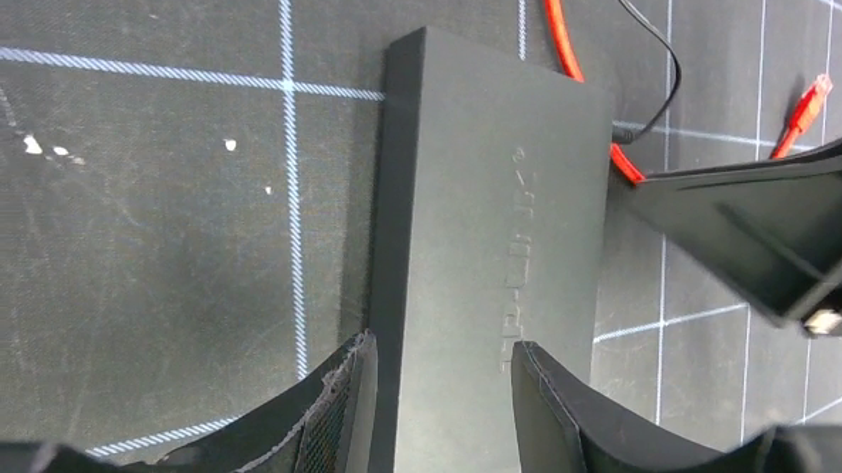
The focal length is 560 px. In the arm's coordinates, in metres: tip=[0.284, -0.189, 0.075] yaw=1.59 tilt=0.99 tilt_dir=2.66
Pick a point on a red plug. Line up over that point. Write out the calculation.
Red plug: at (812, 101)
Going straight down, the gripper lands at: (340, 329)
Offset right in the image ≈ 0.349 m
Offset up in the image ≈ 0.134 m
Image right, in the arm's axes = (cos(yaw), sin(yaw)) = (cos(1.59), sin(1.59)) = (-0.019, 1.000)
Image up, in the arm's axes = (-sin(yaw), cos(yaw)) = (-1.000, -0.019)
Move = offset right × image right + offset up × image up = 0.349 × (-0.019, 1.000) + 0.134 × (-1.000, -0.019) = (-0.141, 0.346) m
Goal = tip + move = (0.284, -0.189) + (-0.141, 0.346) = (0.143, 0.157) m
Distance to move = √((-0.141)² + 0.346²) = 0.374 m
Lined up to begin with (within 0.02 m)? 0.374 ≥ 0.02, so no
